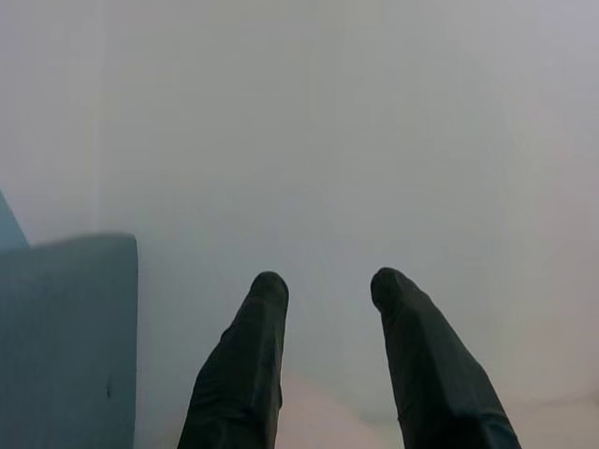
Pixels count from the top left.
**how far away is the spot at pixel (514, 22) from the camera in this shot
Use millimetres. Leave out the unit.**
818

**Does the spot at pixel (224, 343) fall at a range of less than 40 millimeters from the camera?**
no

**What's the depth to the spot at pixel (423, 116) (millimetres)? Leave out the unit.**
824

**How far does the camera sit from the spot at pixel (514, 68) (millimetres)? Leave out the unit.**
829

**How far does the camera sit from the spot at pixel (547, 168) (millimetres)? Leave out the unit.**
862

